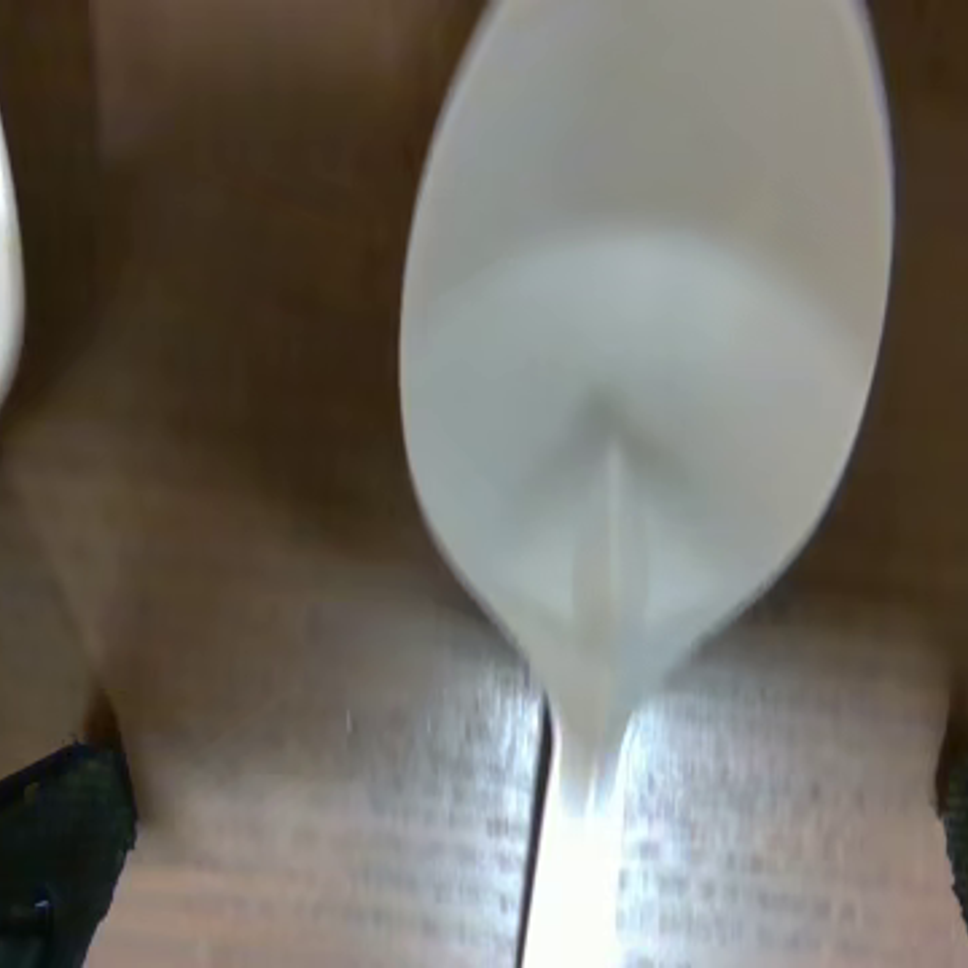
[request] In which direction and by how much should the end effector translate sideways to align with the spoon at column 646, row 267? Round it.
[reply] 1 centimetre to the right.
